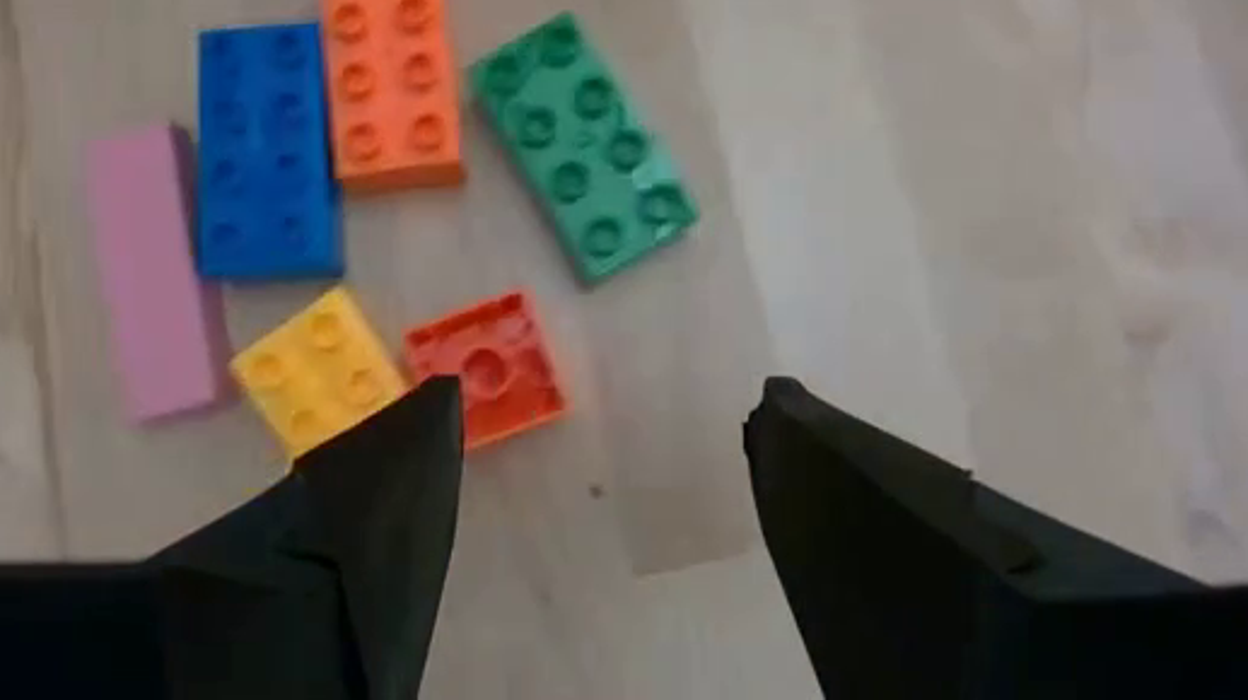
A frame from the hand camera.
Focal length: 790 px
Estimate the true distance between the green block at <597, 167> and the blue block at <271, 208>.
My estimate is 81 mm.
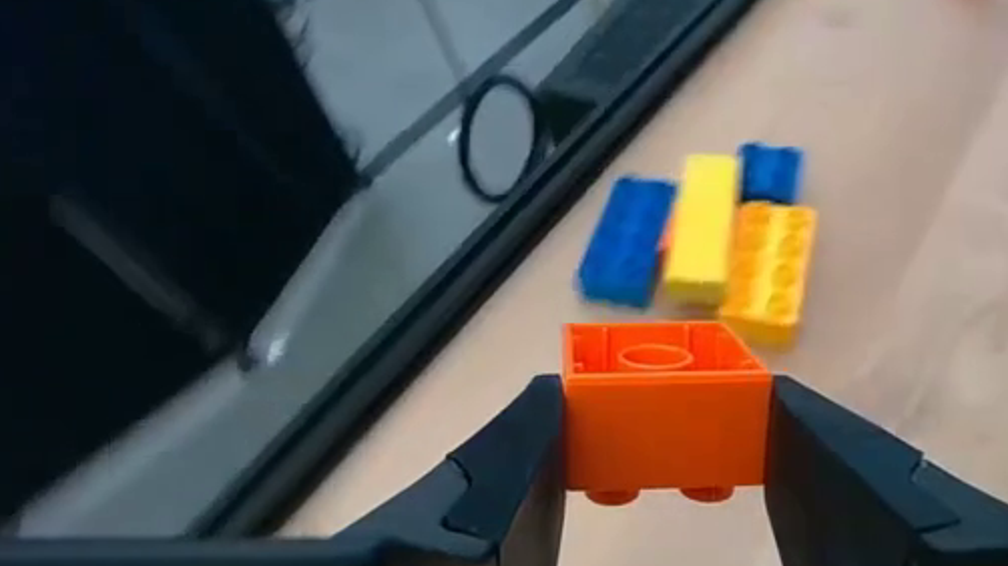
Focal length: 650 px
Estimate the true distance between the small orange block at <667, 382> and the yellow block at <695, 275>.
My estimate is 162 mm.
